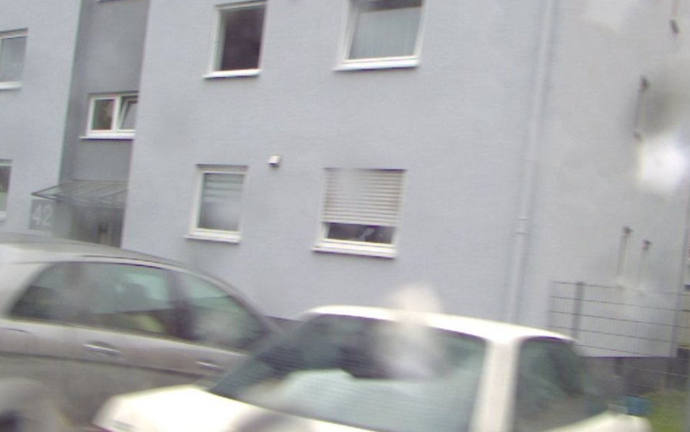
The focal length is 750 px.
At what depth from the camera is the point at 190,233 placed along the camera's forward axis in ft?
43.9

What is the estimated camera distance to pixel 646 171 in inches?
592

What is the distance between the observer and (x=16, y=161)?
1633cm

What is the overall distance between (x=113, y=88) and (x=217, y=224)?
13.5ft

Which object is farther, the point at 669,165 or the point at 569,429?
the point at 669,165

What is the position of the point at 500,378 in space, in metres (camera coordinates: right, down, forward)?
(0.63, 0.64, 2.99)

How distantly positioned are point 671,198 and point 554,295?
8.49m

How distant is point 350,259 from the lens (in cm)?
1145

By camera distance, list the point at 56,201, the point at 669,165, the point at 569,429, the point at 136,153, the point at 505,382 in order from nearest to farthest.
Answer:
1. the point at 505,382
2. the point at 569,429
3. the point at 136,153
4. the point at 56,201
5. the point at 669,165

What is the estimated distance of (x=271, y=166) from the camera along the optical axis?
12512 millimetres

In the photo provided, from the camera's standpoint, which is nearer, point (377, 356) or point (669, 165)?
point (377, 356)

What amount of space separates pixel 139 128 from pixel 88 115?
2.10 m

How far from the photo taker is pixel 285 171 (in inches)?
487

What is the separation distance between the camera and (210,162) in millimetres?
13291

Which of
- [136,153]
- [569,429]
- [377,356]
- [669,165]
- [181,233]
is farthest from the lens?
[669,165]

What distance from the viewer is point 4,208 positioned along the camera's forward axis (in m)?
16.7

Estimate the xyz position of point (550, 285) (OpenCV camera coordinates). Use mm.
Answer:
(2843, 921, 10278)

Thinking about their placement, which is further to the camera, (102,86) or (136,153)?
(102,86)

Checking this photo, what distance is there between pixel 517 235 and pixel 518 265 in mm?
409

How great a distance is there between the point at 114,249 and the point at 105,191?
3.77 ft

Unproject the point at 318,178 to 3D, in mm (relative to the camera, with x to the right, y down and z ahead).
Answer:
(-417, -551, 12021)

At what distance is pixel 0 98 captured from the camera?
16.9 meters

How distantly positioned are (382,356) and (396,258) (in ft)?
22.7
